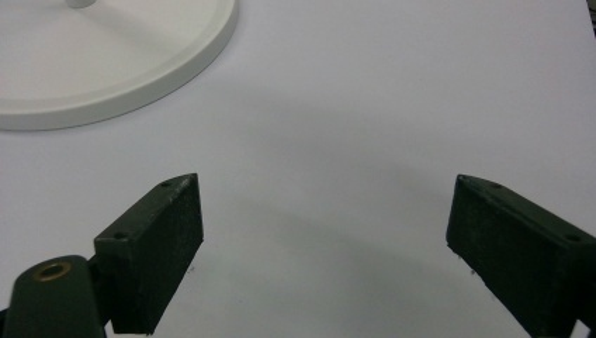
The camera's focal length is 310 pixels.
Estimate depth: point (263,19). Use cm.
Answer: Point (263,19) sits about 20.9 centimetres away.
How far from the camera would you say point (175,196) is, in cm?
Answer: I'd estimate 7.8 centimetres.
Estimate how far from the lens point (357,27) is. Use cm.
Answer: The camera is 20.7 centimetres from point (357,27).
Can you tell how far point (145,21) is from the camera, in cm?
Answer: Estimated at 19.1 centimetres.
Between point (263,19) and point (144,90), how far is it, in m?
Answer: Somewhere around 0.097 metres.
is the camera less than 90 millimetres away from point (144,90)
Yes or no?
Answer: no
